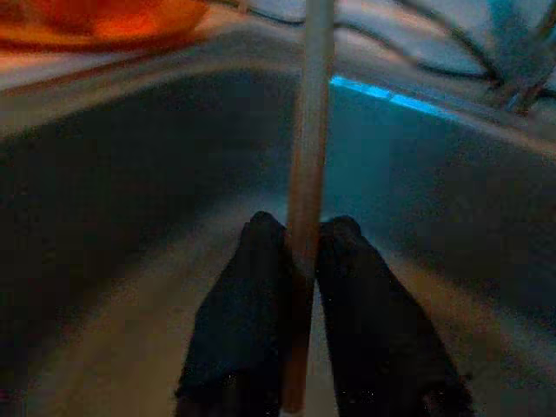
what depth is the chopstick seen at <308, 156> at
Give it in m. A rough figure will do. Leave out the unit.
0.08

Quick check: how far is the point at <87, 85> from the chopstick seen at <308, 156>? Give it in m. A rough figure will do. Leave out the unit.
0.20

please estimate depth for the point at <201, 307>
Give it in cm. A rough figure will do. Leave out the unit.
7

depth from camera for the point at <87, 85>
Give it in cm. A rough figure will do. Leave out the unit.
22

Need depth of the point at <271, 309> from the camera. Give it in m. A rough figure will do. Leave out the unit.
0.06

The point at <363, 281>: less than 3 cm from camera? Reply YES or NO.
NO

